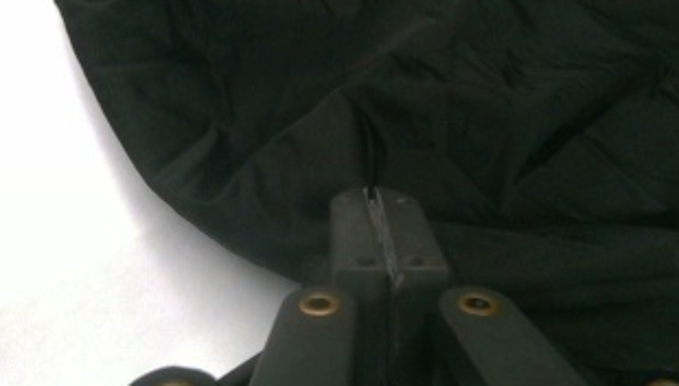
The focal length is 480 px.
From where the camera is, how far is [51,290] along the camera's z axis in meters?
0.13

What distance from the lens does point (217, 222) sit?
5.33 inches

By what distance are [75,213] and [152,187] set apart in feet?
0.08

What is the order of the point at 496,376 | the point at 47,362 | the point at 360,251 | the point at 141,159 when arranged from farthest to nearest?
the point at 141,159, the point at 47,362, the point at 360,251, the point at 496,376

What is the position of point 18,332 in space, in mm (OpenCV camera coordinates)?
(-85, 37, 121)

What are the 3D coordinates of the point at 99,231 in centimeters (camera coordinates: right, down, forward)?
(-7.1, 1.1, 13.8)

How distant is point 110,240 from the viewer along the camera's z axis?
0.14 m

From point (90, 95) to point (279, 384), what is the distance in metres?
0.14

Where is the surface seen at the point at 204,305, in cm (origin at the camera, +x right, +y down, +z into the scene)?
(-3.9, 3.3, 13.5)

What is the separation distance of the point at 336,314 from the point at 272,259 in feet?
0.20

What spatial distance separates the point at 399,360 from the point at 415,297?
0.01 metres

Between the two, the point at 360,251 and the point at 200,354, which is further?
the point at 200,354

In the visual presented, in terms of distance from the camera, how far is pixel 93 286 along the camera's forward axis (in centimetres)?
13.1

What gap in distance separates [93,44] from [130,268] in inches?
3.22

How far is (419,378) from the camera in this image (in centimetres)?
7.9

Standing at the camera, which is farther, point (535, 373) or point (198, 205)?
point (198, 205)

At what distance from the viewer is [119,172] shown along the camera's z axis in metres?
0.15

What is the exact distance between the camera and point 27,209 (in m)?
0.14

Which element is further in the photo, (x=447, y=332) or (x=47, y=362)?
(x=47, y=362)

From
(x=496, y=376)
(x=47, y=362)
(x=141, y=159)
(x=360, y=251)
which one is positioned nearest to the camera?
(x=496, y=376)

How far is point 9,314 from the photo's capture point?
0.402ft

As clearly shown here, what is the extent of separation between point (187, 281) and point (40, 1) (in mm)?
123

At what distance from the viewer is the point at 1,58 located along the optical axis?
158mm
